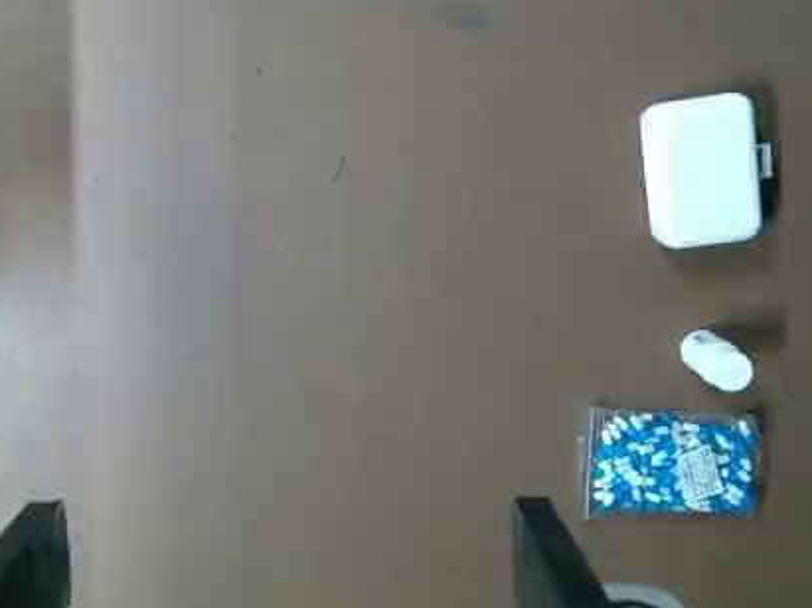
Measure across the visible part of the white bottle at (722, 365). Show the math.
True size ≈ 5.7 cm
Opposite edges: (684, 340), (750, 384)
Size in pixels = √((750 − 684)² + (384 − 340)²) = 79 px
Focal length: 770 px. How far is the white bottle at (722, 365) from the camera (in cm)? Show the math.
Distance = focal length × true size / size in pixels = 770 × 5.7 / 79 = 55.6 cm
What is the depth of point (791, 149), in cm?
57.4
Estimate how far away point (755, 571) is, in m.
0.62
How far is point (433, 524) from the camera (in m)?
0.63
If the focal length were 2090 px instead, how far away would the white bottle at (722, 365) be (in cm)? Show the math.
Distance = focal length × true size / size in pixels = 2090 × 5.7 / 79 = 150.8 cm
